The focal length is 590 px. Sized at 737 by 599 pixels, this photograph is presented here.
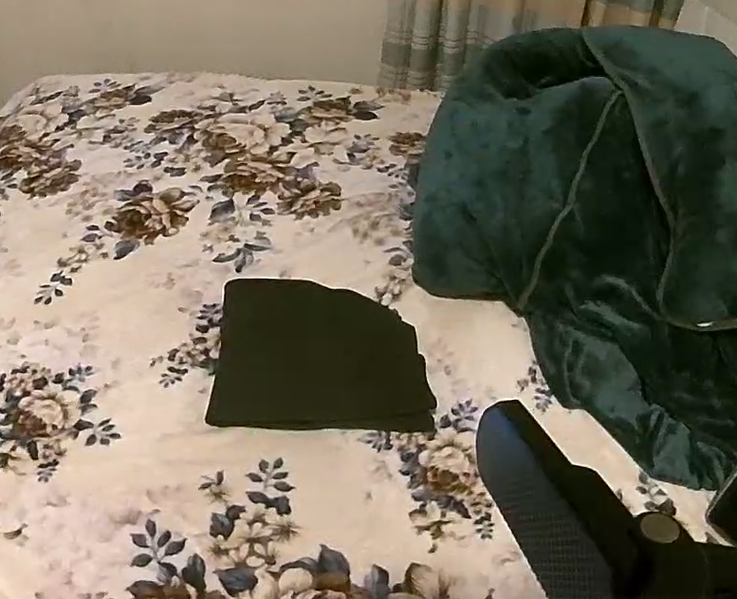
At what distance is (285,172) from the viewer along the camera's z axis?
3.633 feet

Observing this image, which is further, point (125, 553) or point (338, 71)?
point (338, 71)

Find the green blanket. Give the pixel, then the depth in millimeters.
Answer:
(619,234), 867 millimeters

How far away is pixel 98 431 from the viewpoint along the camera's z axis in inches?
26.66

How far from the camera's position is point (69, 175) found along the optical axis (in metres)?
1.041

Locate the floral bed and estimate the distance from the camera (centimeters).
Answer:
(79, 310), 81.1 centimeters

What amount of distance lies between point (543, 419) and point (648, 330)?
219 mm

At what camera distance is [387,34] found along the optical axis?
1.424 metres

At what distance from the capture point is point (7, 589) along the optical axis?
50.0 cm

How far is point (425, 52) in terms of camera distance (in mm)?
1437

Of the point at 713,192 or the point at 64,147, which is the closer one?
the point at 713,192

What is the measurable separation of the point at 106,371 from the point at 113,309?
12.0cm

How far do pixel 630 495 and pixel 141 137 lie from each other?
115.2 cm

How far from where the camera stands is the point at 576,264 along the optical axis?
863 mm

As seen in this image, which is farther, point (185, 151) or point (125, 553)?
point (185, 151)

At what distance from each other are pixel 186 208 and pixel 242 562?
2.132ft

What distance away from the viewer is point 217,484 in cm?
66.4

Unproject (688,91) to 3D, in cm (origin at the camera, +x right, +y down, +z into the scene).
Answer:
(56.7, -32.4, 84.1)

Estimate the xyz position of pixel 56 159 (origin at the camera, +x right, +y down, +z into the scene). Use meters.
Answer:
(-0.654, -0.293, 1.076)
